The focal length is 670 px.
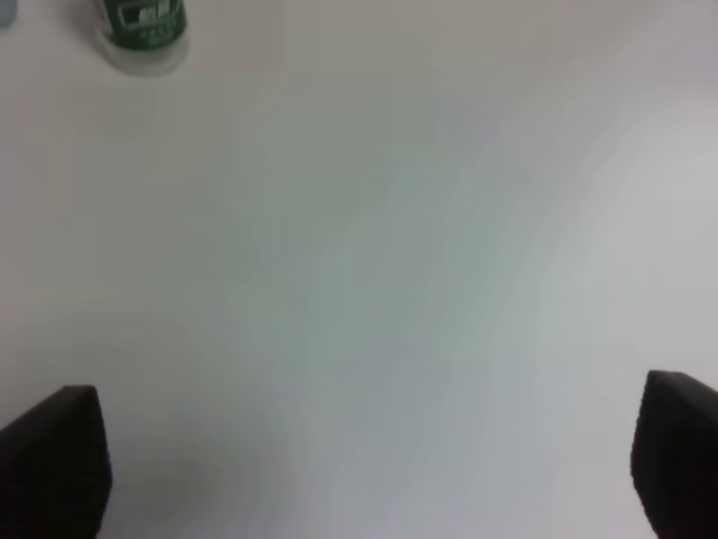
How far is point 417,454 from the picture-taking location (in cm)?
33.8

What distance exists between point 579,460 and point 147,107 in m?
0.345

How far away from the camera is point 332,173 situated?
0.435 metres

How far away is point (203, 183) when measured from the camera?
42.3cm

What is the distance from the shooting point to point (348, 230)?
16.18 inches

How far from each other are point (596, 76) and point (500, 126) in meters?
0.095

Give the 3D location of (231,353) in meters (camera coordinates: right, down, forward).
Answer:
(-0.066, 0.042, 0.360)

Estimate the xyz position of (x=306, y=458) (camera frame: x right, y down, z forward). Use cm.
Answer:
(-2.4, 9.0, 33.2)

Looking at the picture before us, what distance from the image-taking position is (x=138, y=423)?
33.6cm

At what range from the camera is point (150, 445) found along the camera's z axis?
1.083 feet

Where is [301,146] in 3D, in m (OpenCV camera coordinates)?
(-0.036, -0.084, 0.446)

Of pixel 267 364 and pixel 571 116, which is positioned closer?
pixel 267 364

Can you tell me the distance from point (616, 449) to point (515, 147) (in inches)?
8.22

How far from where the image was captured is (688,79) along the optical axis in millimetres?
510

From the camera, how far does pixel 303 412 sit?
13.57 inches

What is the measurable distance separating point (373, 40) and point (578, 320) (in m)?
0.261

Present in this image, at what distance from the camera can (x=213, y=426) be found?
33.8 centimetres

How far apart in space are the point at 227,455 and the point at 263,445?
0.018 meters

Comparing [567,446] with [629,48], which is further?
[629,48]

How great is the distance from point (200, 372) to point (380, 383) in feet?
0.310
